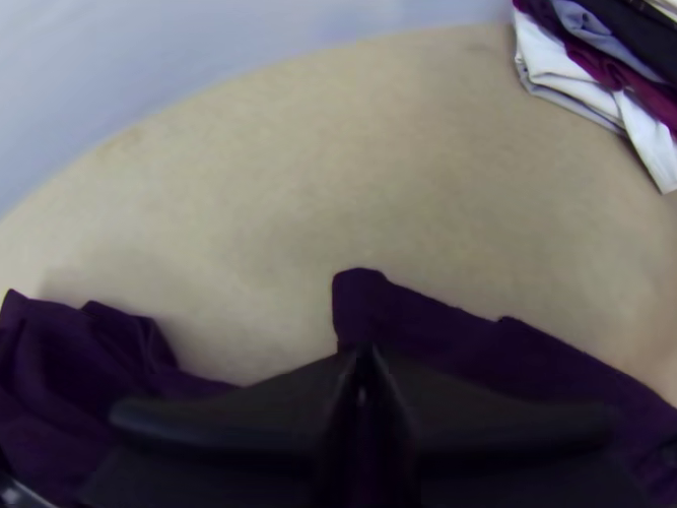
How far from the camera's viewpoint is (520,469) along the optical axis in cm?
3.7

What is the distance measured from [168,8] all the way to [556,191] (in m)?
0.33

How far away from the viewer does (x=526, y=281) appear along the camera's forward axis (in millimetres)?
166

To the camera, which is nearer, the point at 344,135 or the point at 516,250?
the point at 516,250

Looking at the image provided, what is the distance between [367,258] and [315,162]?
0.222 ft

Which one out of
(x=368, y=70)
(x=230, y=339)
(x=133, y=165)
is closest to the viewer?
(x=230, y=339)

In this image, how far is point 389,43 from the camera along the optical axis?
0.26 meters

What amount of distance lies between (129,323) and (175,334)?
0.02 metres

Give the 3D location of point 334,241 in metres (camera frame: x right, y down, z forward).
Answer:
(-0.002, -0.006, 0.177)

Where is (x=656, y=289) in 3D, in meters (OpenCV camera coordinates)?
(0.212, 0.022, 0.162)

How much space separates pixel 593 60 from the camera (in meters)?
0.18

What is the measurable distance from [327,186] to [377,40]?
16.7 cm

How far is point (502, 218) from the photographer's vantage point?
183 millimetres

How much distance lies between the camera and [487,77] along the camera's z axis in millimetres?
241

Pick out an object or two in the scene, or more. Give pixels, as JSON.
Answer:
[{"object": "dark cloth", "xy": [54, 389]}]

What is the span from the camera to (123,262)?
0.17 meters

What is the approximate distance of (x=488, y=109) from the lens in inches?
8.77

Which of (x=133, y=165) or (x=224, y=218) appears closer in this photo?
(x=224, y=218)
